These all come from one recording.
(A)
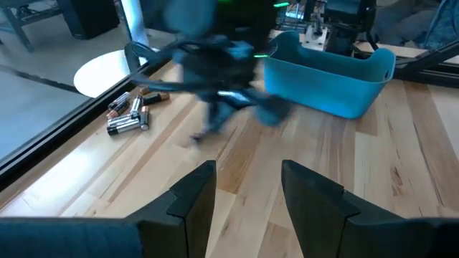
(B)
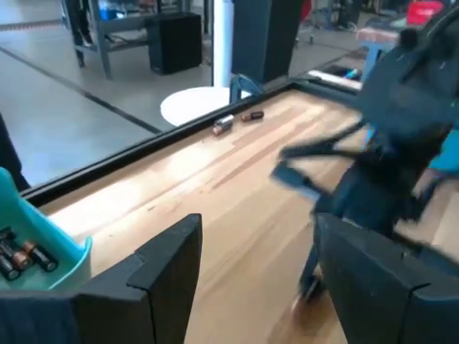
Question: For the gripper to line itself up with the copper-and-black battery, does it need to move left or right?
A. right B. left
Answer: B

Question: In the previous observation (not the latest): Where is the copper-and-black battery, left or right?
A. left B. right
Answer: A

